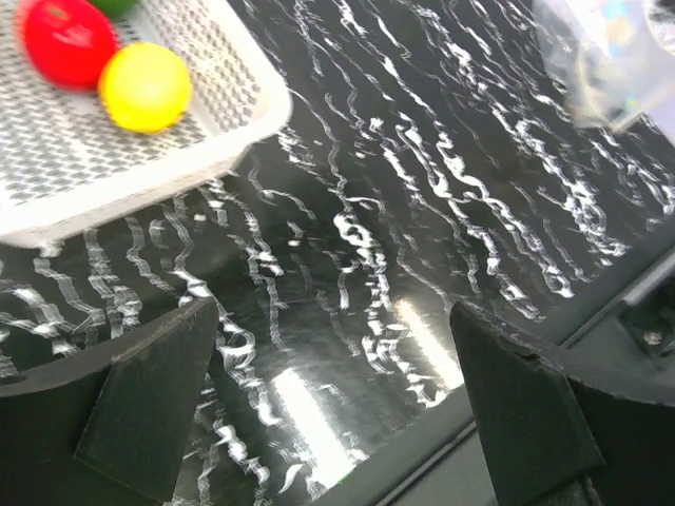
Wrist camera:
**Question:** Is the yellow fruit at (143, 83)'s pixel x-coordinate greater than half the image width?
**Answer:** No.

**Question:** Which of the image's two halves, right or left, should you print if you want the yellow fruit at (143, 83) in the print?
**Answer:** Left.

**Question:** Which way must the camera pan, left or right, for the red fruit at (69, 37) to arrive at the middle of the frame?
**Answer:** Left.

